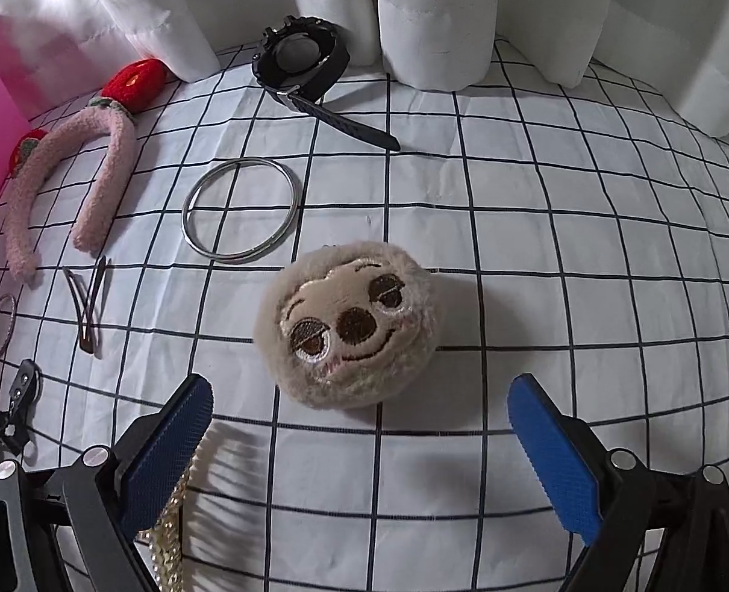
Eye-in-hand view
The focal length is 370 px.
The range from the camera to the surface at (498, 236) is 7.3in.
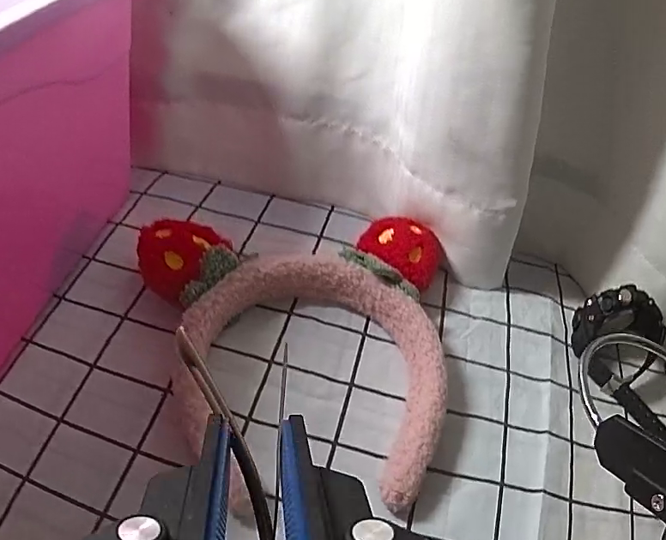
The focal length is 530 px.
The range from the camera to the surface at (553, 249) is 15.6in.
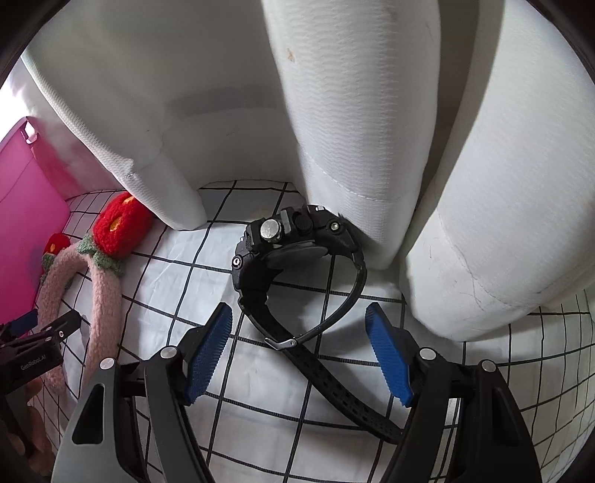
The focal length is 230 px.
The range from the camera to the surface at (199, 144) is 6.3in.
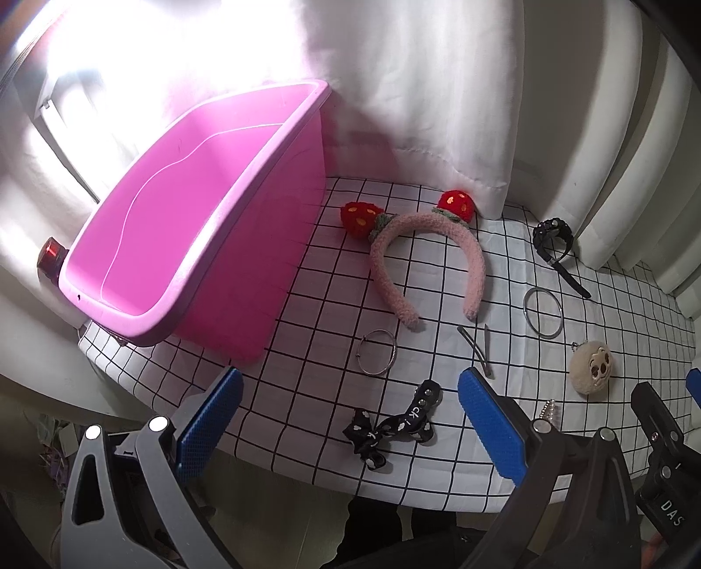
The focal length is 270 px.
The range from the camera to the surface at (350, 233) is 14.0in.
